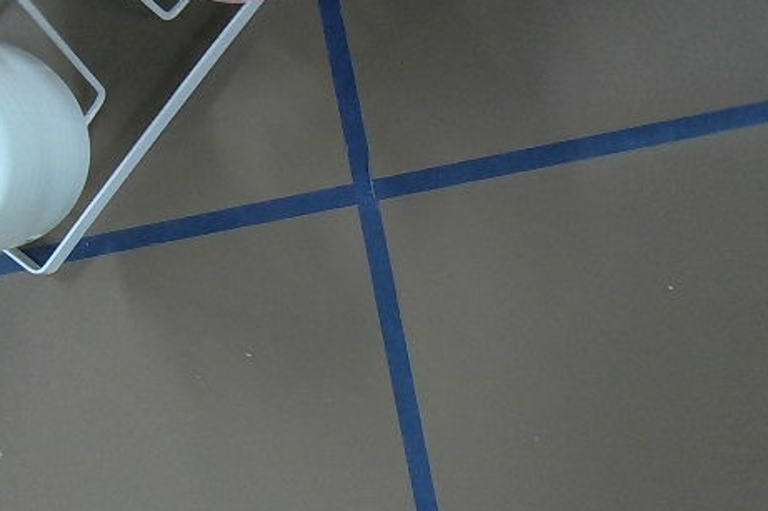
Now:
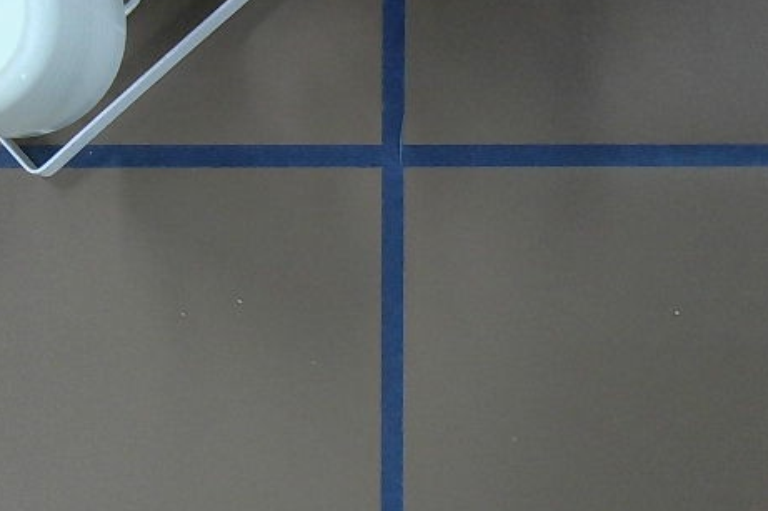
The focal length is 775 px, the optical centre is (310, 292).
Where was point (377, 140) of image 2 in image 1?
[348, 180]
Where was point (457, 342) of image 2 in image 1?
[461, 355]
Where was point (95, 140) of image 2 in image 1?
[89, 232]
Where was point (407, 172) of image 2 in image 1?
[382, 204]
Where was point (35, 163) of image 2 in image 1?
[38, 264]
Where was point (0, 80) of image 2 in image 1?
out of view
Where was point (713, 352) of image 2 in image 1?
[715, 319]
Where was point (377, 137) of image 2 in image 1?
[347, 177]
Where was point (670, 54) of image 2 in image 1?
[611, 43]
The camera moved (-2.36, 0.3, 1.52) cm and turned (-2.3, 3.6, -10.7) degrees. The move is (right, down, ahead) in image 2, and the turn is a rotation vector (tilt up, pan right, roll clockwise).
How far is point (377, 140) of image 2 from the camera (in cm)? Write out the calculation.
Same point in image 1: (348, 180)
Lens distortion: small
With the camera's turn undone = (348, 180) rotated by (2.3, -3.6, 10.7) degrees = (323, 153)
Disparity in x = 323 - 377 = -54 px
Pixels from centre = 323 - 310 = 13 px
Depth = (focal length × move right - pixels from centre × move ahead) / disparity = (775 × (-2.36) - 13 × 1.52) / (-54) = (-1829 - 19.76) / (-54) = -1848.76 / (-54) = 34.2 cm
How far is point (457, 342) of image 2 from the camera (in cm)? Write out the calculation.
Same point in image 1: (461, 355)
Lens distortion: small
With the camera's turn undone = (461, 355) rotated by (2.3, -3.6, 10.7) degrees = (400, 346)
Disparity in x = 400 - 457 = -57 px
Pixels from centre = 400 - 310 = 90 px
Depth = (focal length × move right - pixels from centre × move ahead) / disparity = (775 × (-2.36) - 90 × 1.52) / (-57) = (-1829 - 136.8) / (-57) = -1965.8 / (-57) = 34.5 cm
